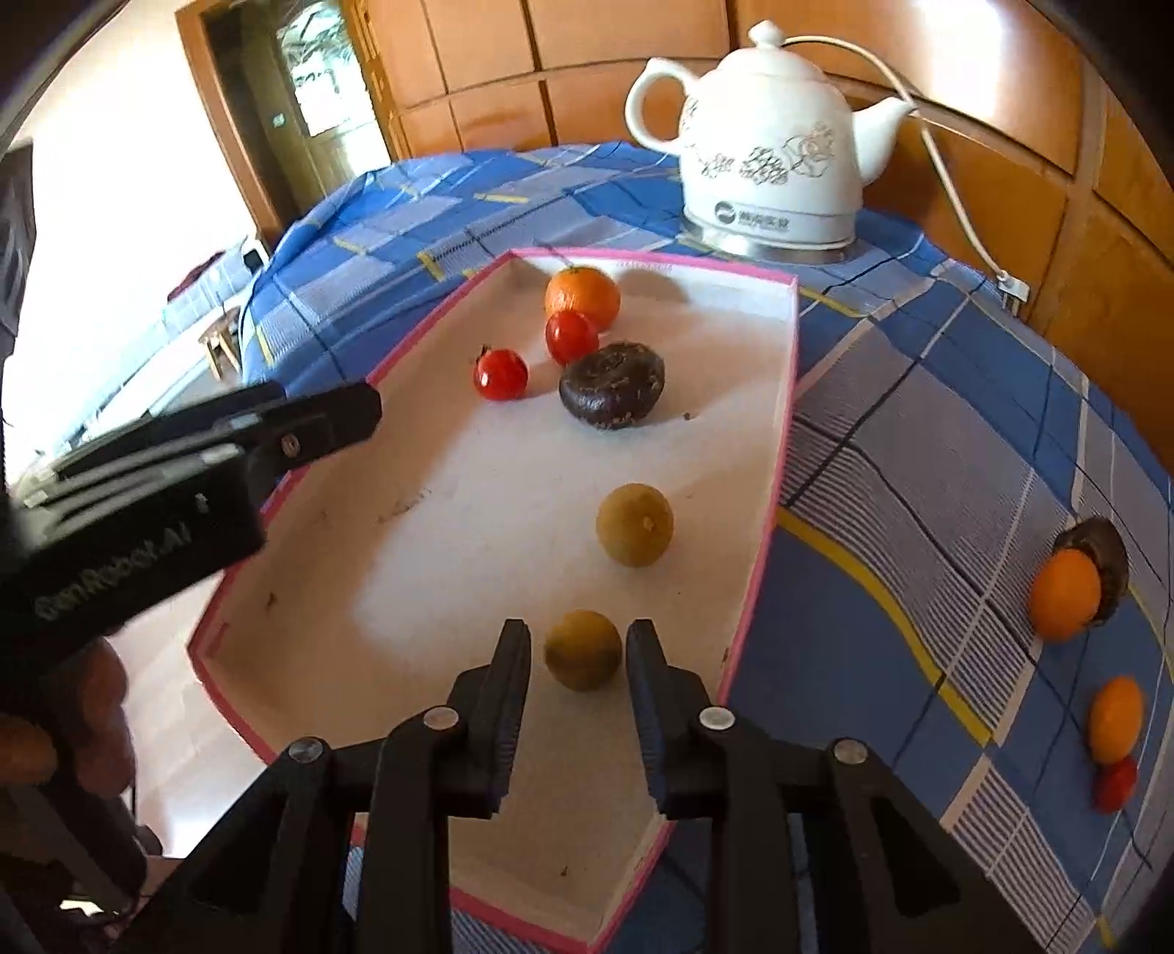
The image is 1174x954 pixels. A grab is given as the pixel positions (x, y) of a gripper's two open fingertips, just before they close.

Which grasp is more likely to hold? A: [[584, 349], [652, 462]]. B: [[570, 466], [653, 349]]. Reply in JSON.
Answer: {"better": "B", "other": "blocked"}

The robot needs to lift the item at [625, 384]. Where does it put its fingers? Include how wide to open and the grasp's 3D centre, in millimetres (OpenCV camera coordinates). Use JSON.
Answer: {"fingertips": [[541, 409], [690, 392]], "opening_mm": 67, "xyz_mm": [17, -49, 194]}

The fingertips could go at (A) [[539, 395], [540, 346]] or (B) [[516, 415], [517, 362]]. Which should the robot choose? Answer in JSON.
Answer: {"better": "B", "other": "slips"}

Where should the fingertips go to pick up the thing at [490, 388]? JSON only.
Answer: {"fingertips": [[464, 404], [549, 379]]}

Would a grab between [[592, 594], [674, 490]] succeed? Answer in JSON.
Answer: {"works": true}

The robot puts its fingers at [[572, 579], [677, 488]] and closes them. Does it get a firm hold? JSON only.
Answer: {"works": true}

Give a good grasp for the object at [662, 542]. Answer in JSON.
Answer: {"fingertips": [[566, 545], [705, 534]]}

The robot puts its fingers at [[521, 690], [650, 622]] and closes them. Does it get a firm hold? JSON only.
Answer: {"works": true}

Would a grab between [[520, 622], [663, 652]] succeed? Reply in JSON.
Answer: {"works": true}

